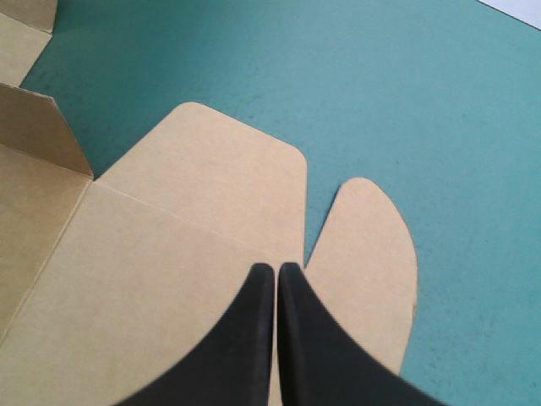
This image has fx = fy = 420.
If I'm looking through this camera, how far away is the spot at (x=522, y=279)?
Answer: It's 14.9 inches away.
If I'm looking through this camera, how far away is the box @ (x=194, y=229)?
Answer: It's 13.5 inches away.
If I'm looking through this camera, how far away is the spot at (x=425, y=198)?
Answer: It's 15.1 inches away.
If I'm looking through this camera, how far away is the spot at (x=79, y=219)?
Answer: It's 13.0 inches away.
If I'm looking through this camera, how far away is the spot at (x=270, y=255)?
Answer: It's 13.7 inches away.
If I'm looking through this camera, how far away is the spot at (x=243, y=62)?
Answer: It's 15.4 inches away.
